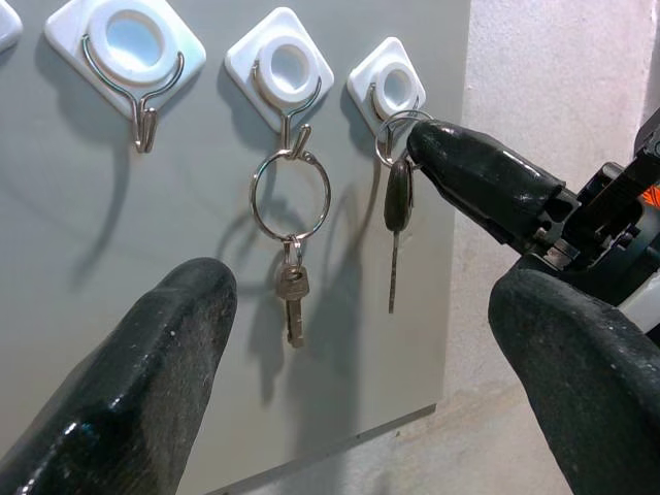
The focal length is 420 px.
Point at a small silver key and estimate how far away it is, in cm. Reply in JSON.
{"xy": [292, 288], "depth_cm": 19.9}
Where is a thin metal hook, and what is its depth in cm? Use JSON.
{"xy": [145, 118], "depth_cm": 16.2}
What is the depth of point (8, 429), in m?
0.157
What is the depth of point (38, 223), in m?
0.151
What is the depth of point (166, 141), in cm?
17.0
